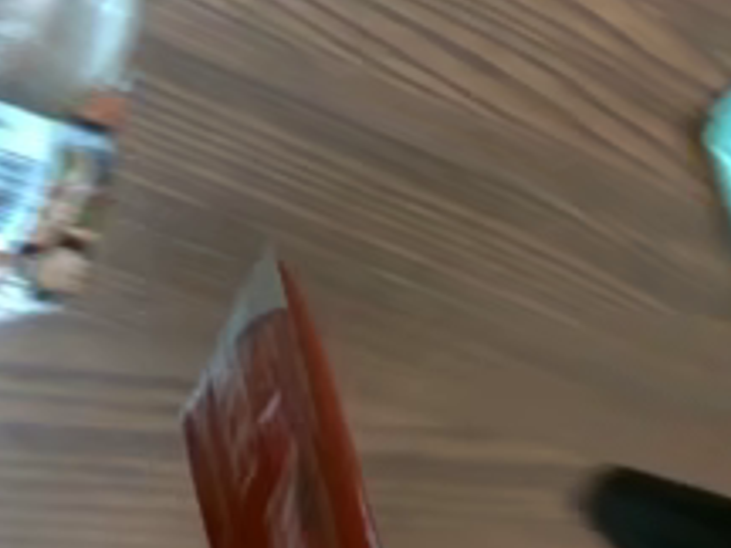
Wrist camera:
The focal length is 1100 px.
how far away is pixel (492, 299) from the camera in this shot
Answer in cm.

39.3 cm

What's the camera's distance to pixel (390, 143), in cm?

35.0 cm

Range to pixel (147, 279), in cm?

34.0 cm

